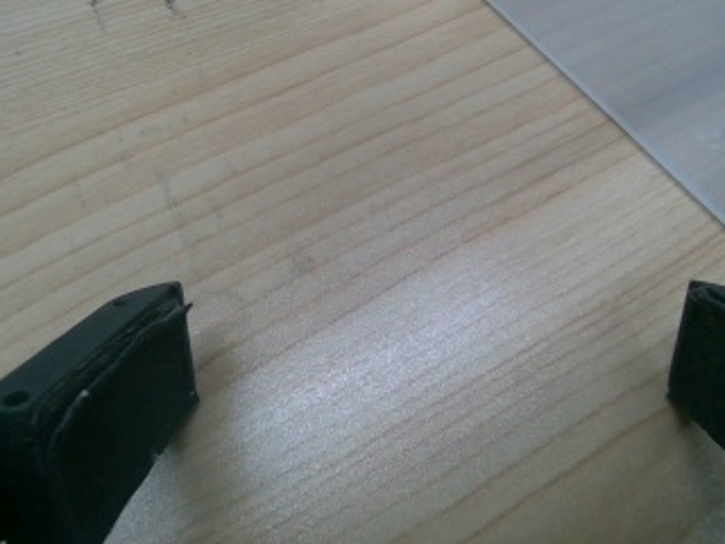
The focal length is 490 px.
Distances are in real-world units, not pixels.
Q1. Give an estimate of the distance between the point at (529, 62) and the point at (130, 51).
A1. About 4.5 inches.

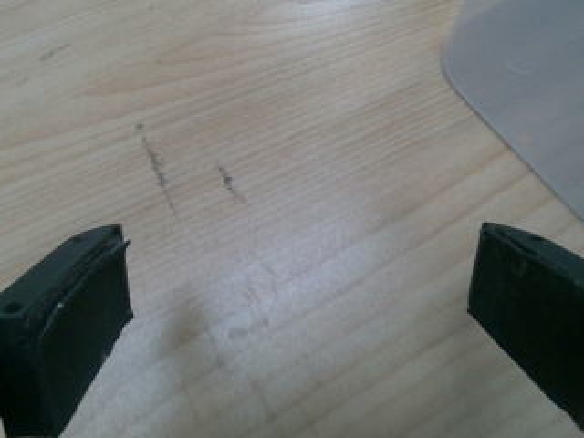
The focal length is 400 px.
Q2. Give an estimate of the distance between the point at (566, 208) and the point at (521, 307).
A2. About 2.9 inches.

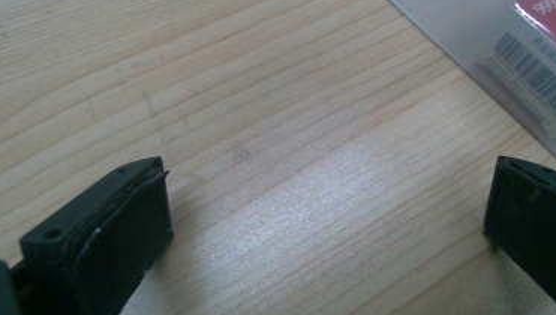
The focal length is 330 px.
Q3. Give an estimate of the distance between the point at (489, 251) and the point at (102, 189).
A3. About 4.2 inches.

